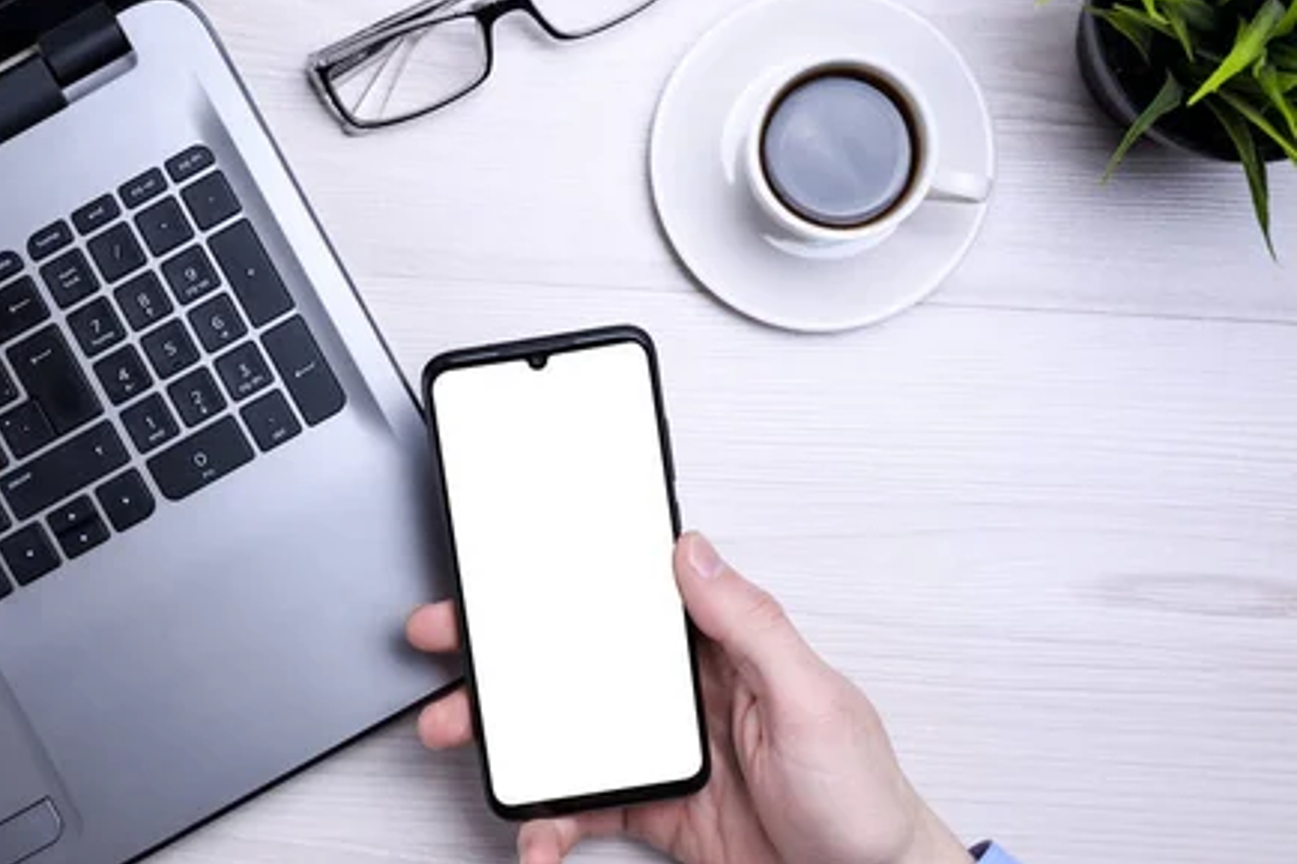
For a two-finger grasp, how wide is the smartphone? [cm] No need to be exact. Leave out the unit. 7
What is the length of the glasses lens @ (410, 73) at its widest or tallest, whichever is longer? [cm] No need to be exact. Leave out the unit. 6
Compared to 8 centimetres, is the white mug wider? no
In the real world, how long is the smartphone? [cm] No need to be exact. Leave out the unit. 16
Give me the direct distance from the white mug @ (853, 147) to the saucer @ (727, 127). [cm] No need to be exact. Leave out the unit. 5
